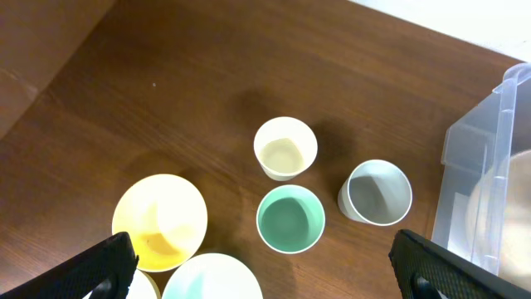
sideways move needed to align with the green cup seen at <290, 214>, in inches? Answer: right 1.4 in
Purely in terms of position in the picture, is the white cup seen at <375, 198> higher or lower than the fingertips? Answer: higher
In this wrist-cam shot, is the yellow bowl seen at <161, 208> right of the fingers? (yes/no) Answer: no
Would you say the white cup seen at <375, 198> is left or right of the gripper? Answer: right
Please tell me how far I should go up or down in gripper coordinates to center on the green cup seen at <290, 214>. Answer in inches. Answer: down 7.1 in
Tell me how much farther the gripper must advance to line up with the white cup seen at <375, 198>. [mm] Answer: approx. 248 mm
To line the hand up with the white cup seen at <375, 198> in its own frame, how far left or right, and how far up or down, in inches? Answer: right 6.2 in; down 6.4 in
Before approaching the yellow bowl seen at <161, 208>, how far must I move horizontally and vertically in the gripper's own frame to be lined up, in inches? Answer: left 5.9 in; down 6.8 in
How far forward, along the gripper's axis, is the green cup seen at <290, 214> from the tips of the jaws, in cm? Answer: approx. 23.6 cm
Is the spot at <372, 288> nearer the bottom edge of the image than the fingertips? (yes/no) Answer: yes
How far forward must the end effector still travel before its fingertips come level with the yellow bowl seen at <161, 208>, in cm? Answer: approx. 24.1 cm
